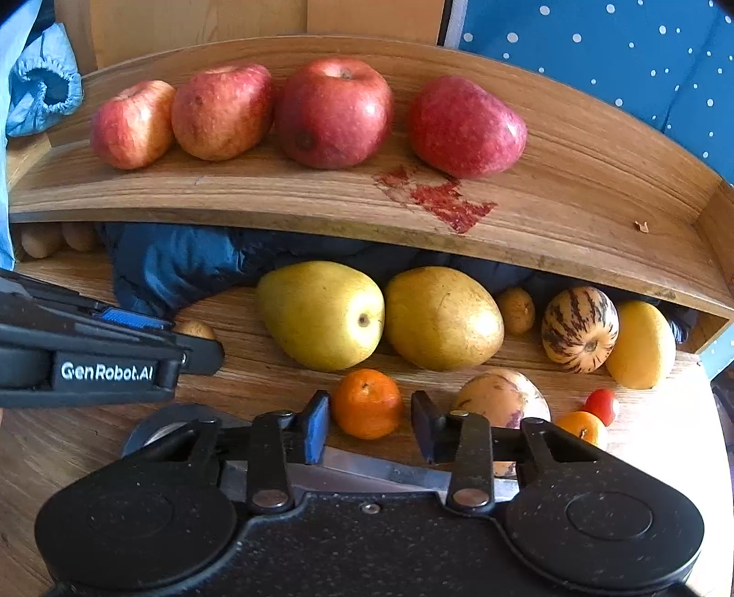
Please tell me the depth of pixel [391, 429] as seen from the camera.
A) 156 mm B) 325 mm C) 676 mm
A) 156 mm
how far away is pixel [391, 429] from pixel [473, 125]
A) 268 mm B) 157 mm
B) 157 mm
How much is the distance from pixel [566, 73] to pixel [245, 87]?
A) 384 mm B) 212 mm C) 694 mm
B) 212 mm
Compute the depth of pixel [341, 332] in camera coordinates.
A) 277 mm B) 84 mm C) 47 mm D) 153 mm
D) 153 mm
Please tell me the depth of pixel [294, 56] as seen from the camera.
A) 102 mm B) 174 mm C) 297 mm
B) 174 mm
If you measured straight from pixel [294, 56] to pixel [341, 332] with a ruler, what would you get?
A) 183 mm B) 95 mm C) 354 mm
A) 183 mm
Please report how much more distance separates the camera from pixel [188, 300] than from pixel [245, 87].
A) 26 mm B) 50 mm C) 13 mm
B) 50 mm
